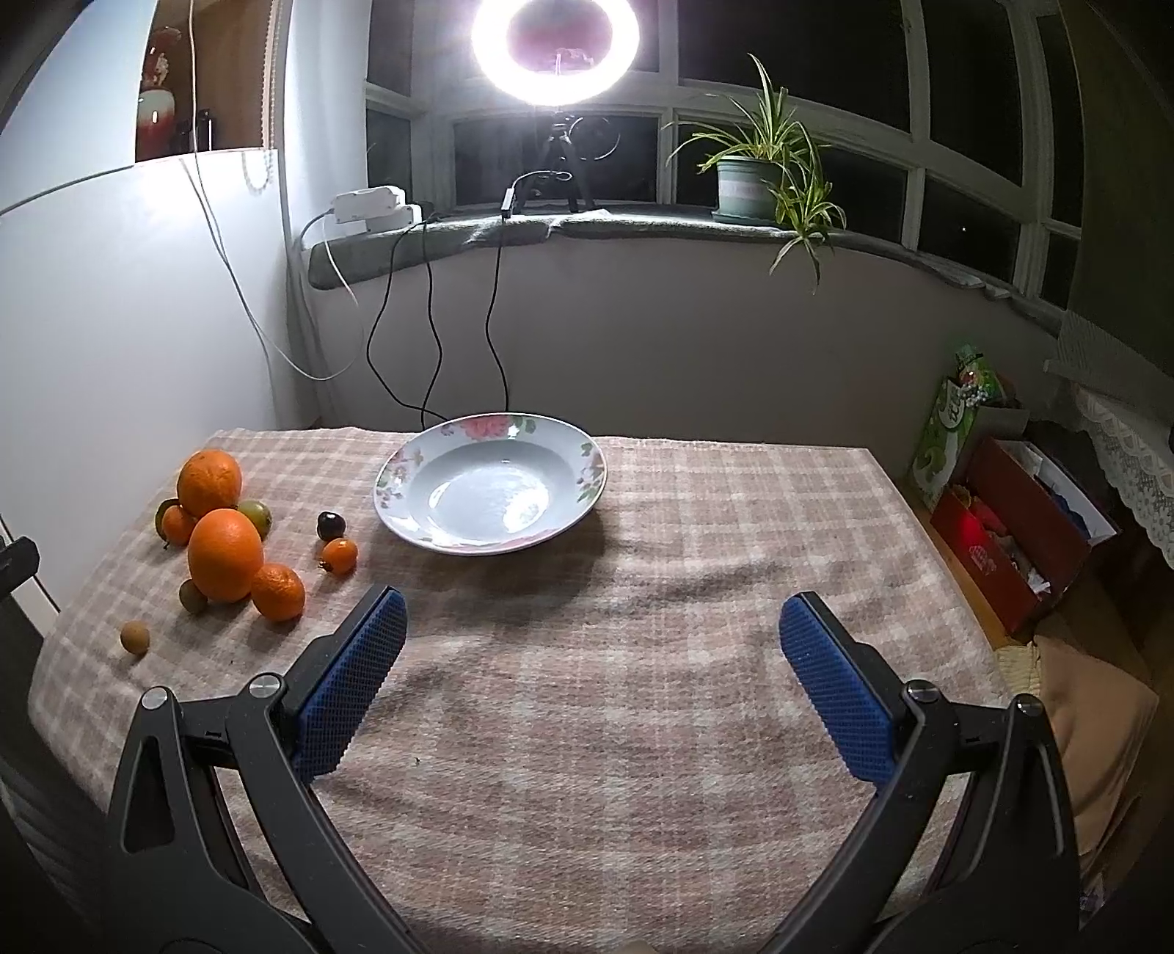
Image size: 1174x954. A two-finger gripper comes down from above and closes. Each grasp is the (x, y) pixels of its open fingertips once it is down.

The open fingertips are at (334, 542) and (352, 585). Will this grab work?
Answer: Yes

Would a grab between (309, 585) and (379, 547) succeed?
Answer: No

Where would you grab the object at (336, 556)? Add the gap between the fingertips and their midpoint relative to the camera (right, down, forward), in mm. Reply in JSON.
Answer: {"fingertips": [[313, 580], [373, 551]], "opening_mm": 52, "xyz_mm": [-175, 73, 283]}

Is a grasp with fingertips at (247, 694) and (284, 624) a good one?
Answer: No

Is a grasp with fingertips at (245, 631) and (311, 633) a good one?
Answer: No

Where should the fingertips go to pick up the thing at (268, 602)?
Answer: [[251, 625], [317, 580]]

